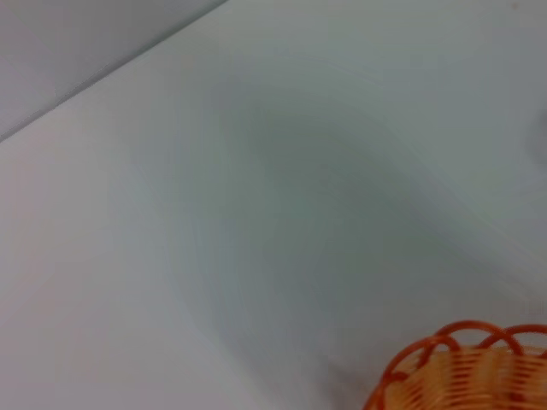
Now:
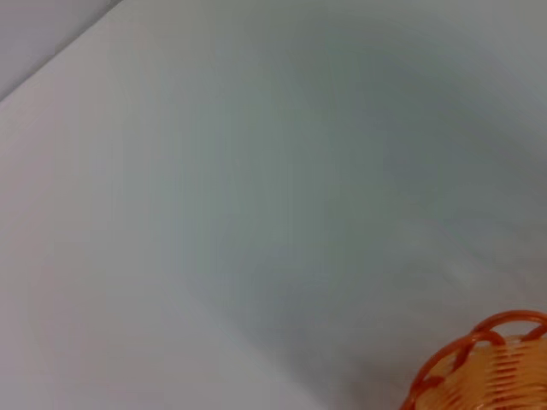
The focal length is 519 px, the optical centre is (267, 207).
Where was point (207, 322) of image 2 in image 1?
[198, 327]
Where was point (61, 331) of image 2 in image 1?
[61, 326]
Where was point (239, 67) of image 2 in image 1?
[241, 115]
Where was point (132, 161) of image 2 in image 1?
[140, 182]
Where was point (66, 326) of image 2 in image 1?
[66, 322]
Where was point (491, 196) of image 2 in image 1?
[448, 241]
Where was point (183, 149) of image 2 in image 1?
[187, 177]
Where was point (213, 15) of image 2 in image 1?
[221, 71]
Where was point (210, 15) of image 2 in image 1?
[219, 70]
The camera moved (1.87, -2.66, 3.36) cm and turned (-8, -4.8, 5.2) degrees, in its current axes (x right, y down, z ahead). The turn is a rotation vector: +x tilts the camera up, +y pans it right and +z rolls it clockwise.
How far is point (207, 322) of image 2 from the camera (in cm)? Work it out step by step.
Same point in image 1: (198, 327)
Lens distortion: small
With the camera's turn undone = (198, 327) rotated by (8, 4.8, -5.2) degrees = (250, 256)
Shift in y = 256 - 322 = -66 px
Pixels from centre = 256 - 207 = 49 px
Depth = (focal length · move down - pixels from centre · move ahead) / shift = (519 · (-2.66) - 49 · 3.36) / (-66) = (-1380.54 - 164.64) / (-66) = -1545.18 / (-66) = 23.4 cm
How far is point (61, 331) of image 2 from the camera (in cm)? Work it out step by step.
Same point in image 1: (61, 326)
Lens distortion: small
With the camera's turn undone = (61, 326) rotated by (8, 4.8, -5.2) degrees = (122, 265)
Shift in y = 265 - 331 = -66 px
Pixels from centre = 265 - 207 = 58 px
Depth = (focal length · move down - pixels from centre · move ahead) / shift = (519 · (-2.66) - 58 · 3.36) / (-66) = (-1380.54 - 194.88) / (-66) = -1575.42 / (-66) = 23.9 cm
